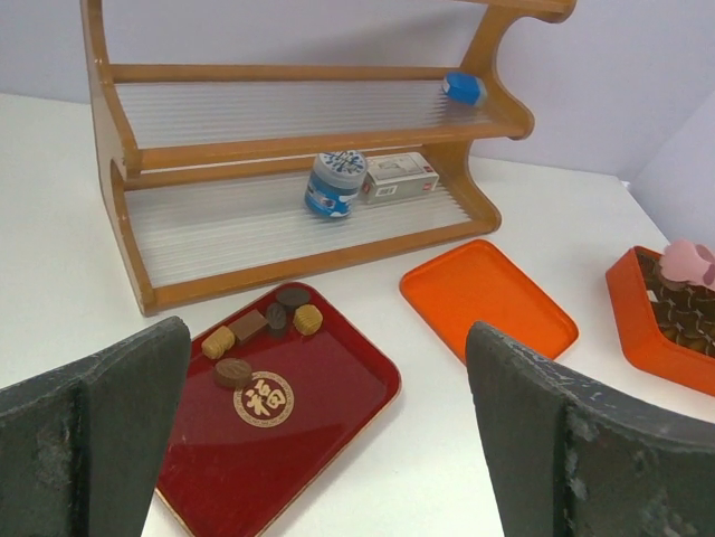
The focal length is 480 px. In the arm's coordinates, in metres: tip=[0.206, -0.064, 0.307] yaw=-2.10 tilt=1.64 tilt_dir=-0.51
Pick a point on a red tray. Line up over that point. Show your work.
Red tray: at (242, 463)
Where the gripper would land: below the image
Error right in the image ≈ 0.007 m
Error up in the image ≈ 0.069 m
Image right, in the arm's axes = (cos(yaw), sin(yaw)) = (cos(-2.10), sin(-2.10)) = (-0.505, -0.863)
Image up, in the arm's axes = (-sin(yaw), cos(yaw)) = (0.863, -0.505)
Move = error right × image right + error up × image up = 0.007 × (-0.505, -0.863) + 0.069 × (0.863, -0.505) = (0.056, -0.041) m
Goal = tip + move = (0.206, -0.064) + (0.056, -0.041) = (0.262, -0.105) m
Length of the move = √(0.056² + (-0.041)²) = 0.069 m
Already lined up (within 0.02 m)? 0.069 ≥ 0.02, so no
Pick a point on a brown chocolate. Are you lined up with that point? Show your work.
Brown chocolate: at (232, 369)
Where the gripper would land: below the image
Error right in the image ≈ -0.016 m
Error up in the image ≈ 0.148 m
Image right, in the arm's axes = (cos(yaw), sin(yaw)) = (cos(-2.10), sin(-2.10)) = (-0.505, -0.863)
Image up, in the arm's axes = (-sin(yaw), cos(yaw)) = (0.863, -0.505)
Move = error right × image right + error up × image up = -0.016 × (-0.505, -0.863) + 0.148 × (0.863, -0.505) = (0.136, -0.061) m
Goal = tip + move = (0.206, -0.064) + (0.136, -0.061) = (0.342, -0.125) m
Length of the move = √(0.136² + (-0.061)²) = 0.149 m
Lined up (within 0.02 m)? 0.149 ≥ 0.02, so no
